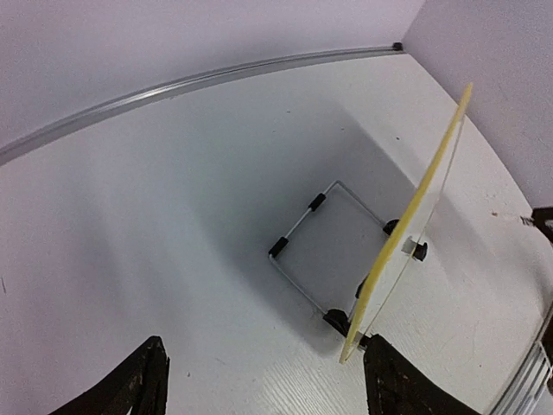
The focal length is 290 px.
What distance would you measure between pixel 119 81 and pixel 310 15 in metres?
0.369

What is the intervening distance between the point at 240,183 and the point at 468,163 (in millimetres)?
472

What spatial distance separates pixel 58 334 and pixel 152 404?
28.3 cm

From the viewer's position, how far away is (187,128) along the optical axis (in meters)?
0.412

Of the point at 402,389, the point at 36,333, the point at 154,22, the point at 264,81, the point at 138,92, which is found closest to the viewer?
the point at 402,389

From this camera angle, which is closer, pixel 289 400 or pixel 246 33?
pixel 289 400

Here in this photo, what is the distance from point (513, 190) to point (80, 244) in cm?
82.6

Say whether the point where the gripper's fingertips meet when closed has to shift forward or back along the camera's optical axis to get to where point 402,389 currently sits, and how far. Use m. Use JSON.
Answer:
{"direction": "back", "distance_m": 0.031}

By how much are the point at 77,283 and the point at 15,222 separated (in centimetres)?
13.6

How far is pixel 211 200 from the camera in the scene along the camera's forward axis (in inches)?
14.48

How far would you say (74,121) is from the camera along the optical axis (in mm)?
394

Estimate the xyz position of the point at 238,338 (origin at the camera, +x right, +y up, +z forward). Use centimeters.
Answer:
(-3.3, -15.0, 29.9)

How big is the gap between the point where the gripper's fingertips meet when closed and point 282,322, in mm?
238

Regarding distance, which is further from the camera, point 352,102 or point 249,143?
point 352,102

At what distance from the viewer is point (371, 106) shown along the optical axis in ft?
1.694

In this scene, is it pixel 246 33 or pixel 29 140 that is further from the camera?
pixel 246 33

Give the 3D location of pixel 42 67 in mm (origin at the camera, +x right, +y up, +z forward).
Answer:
(-322, 191, 303)

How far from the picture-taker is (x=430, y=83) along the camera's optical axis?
24.37 inches

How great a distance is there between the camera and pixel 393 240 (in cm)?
14.9

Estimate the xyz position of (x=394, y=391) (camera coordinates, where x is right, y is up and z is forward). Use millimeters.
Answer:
(37, -55, 68)

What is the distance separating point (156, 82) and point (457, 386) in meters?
0.679

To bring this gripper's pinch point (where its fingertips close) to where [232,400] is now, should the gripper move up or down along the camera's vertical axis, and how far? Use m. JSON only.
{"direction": "down", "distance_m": 0.161}

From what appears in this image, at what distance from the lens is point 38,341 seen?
0.242 metres

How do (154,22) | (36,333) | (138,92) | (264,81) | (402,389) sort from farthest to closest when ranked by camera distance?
1. (264,81)
2. (138,92)
3. (154,22)
4. (36,333)
5. (402,389)

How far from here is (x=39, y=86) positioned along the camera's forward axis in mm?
320

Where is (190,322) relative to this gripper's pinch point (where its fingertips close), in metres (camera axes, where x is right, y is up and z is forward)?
(-0.086, -0.080, 0.203)

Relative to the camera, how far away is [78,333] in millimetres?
261
